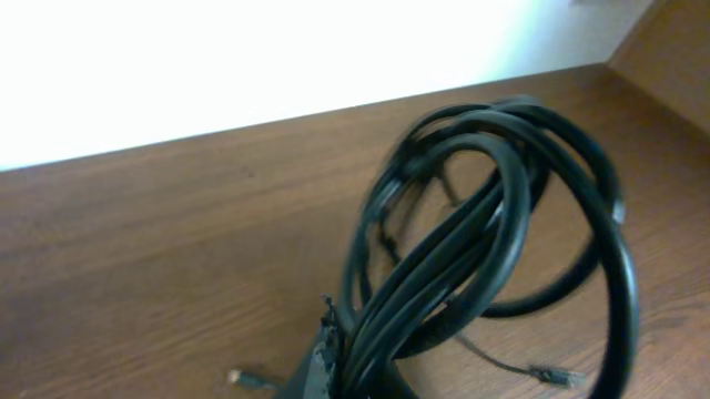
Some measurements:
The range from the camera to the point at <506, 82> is 63 cm.
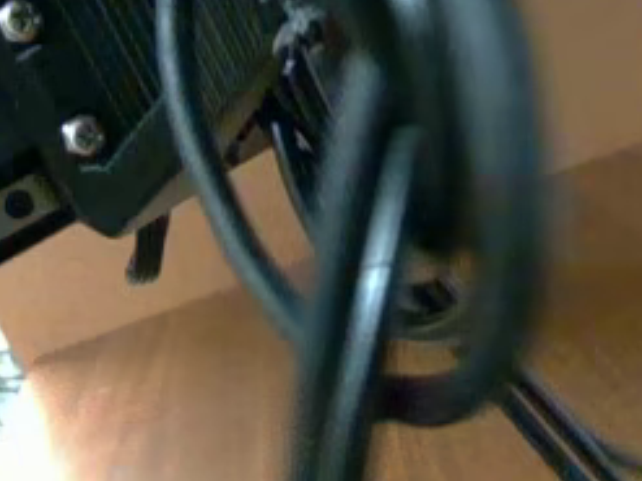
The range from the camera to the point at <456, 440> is 59 cm.
